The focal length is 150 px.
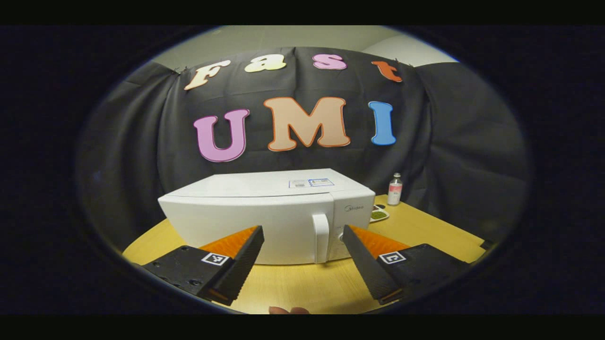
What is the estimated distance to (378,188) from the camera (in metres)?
0.652

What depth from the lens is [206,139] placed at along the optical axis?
59.4 centimetres

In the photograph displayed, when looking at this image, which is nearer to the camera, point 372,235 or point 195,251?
point 195,251

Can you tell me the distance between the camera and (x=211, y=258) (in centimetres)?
6.7

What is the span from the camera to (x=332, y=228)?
229 mm

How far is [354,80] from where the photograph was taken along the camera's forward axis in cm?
57.8

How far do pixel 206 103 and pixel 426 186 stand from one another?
123.4 centimetres

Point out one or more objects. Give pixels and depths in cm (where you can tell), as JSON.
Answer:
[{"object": "wooden table", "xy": [307, 288]}, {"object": "door handle", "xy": [320, 237], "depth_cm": 20.7}, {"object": "microwave oven", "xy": [264, 213], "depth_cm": 21.3}]

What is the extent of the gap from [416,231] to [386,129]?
515 mm

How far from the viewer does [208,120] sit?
1.894 feet

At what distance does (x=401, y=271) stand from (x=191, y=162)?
2.754 feet

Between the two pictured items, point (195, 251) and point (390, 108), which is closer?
point (195, 251)

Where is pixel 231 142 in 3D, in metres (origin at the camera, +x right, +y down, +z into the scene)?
(-0.323, -0.157, 0.615)

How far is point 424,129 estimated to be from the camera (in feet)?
1.794

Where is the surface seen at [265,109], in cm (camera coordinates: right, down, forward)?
(-16.9, -32.3, 60.3)

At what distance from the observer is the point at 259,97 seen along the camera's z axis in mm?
589

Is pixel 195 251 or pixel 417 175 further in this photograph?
pixel 417 175

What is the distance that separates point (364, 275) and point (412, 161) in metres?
0.736
